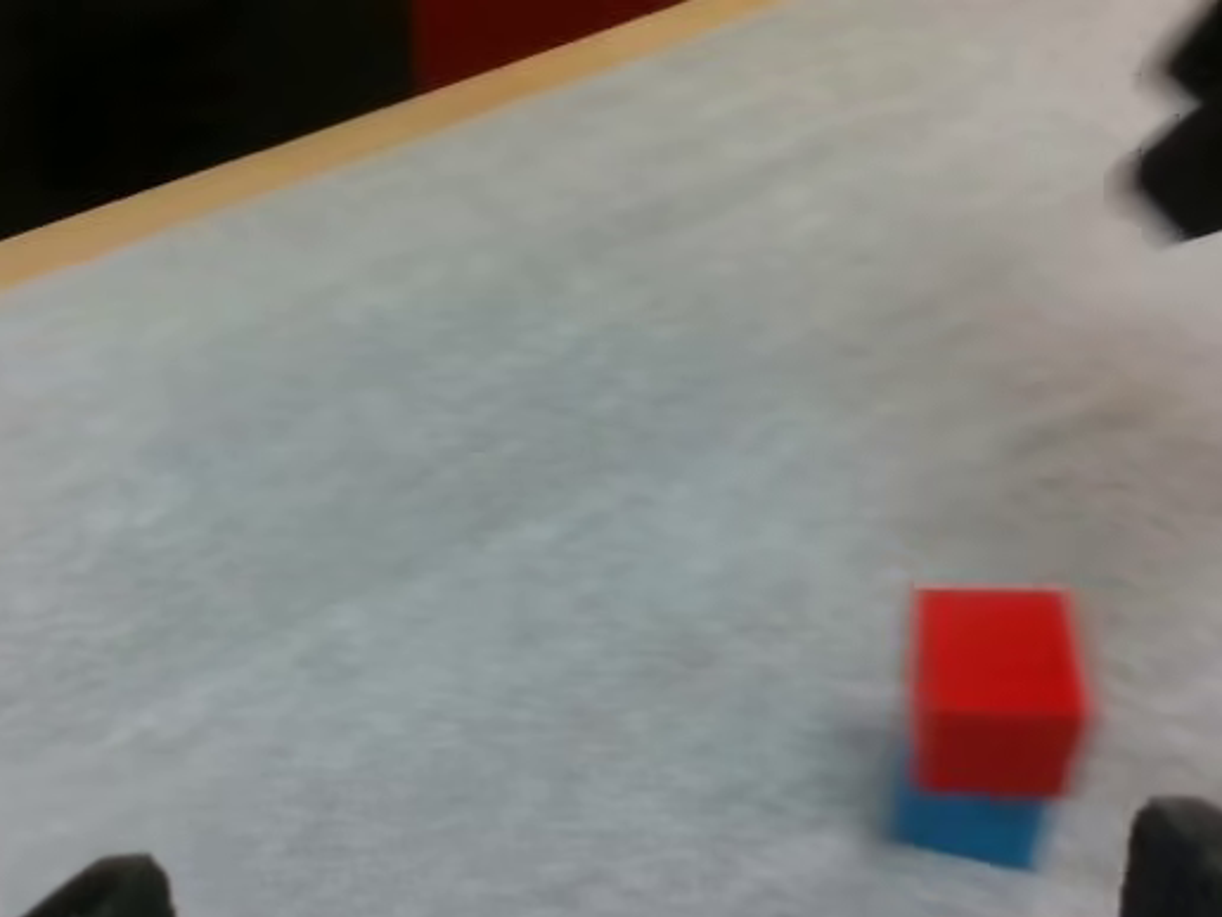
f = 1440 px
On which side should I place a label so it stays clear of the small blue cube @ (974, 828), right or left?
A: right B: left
B: left
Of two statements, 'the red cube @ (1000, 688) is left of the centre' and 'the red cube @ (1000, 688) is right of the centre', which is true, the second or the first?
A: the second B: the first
A: the second
